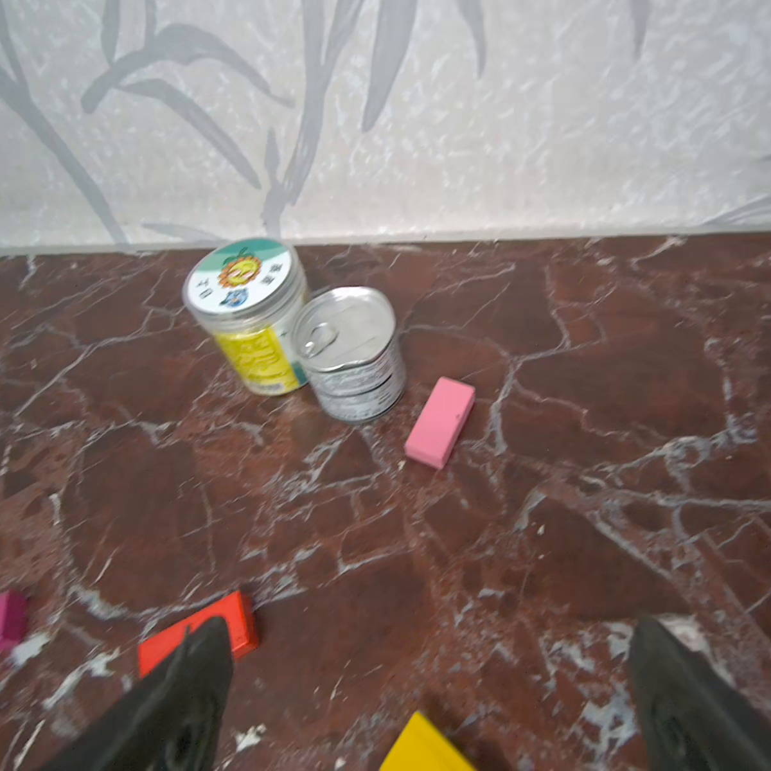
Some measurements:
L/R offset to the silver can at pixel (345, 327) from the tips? I'd say 61 millimetres to the left.
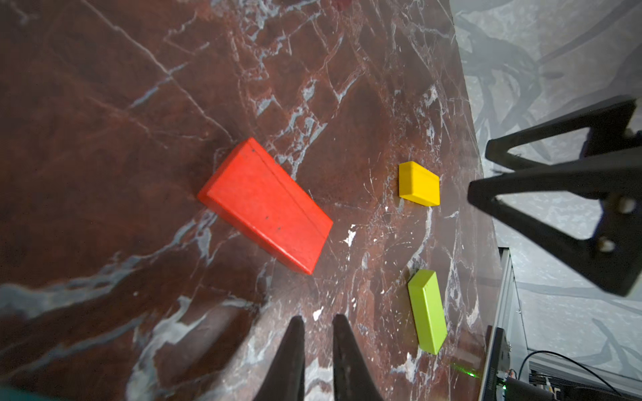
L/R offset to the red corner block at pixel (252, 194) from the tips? I'd say 27 millimetres to the left.
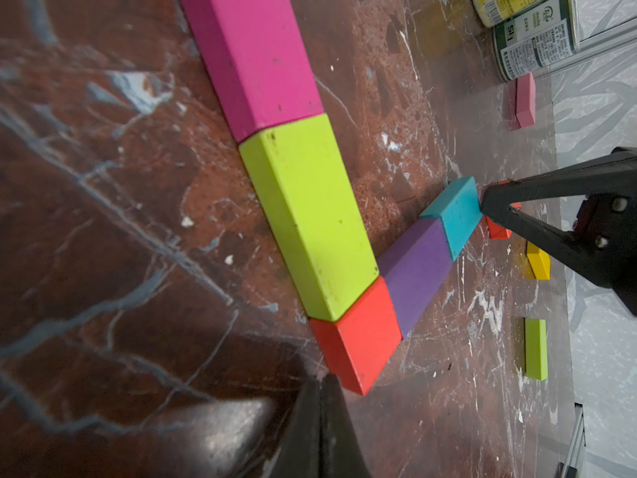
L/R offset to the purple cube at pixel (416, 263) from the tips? I'd say 45 millimetres to the right.
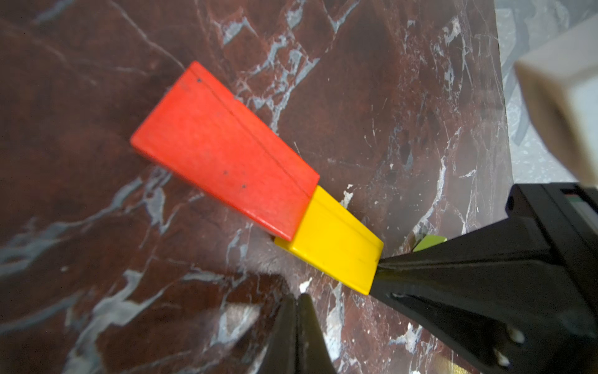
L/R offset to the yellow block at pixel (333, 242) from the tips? I'd say 16 millimetres to the right.
